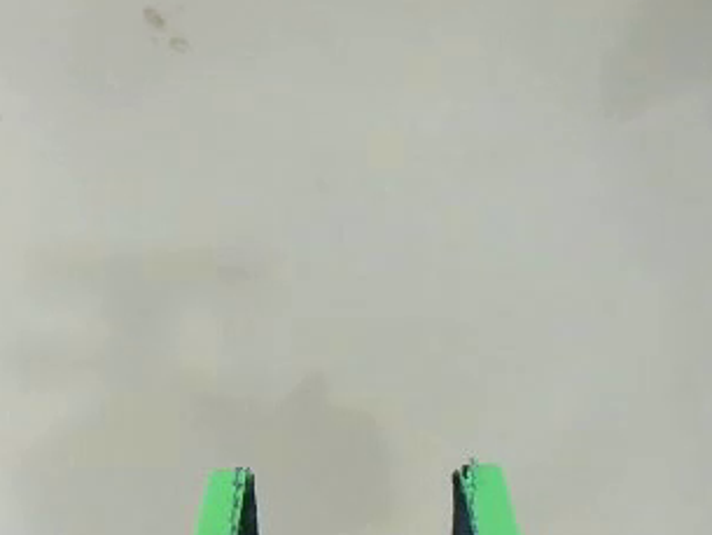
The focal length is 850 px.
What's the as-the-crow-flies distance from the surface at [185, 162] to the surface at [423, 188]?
3.5 in
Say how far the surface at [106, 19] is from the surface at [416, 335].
6.7 in
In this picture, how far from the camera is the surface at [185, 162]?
12.3 in
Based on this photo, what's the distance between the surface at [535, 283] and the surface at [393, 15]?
4.6 in
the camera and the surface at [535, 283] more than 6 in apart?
yes
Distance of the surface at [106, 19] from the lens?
12.1 in
